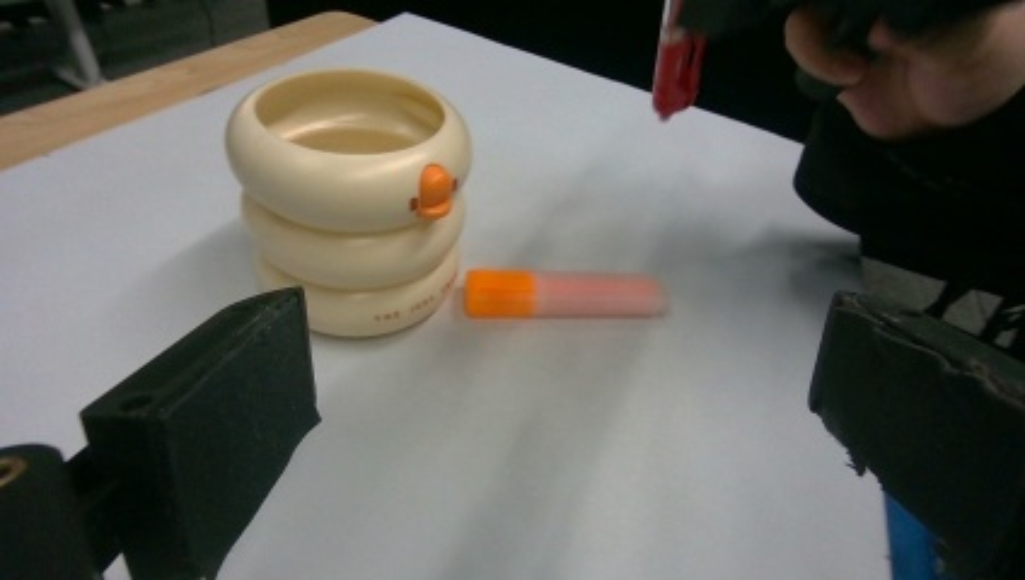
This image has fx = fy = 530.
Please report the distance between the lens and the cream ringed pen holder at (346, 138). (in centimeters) About 26.6 cm from the camera.
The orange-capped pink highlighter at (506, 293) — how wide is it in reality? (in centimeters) I'd put it at 2.3 cm.
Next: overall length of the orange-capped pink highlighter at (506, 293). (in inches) Probably 4.5 in.
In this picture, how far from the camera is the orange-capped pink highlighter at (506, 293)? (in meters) Roughly 0.278 m.
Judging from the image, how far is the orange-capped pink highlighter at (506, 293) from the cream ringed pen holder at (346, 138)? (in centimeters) Somewhere around 11.3 cm.
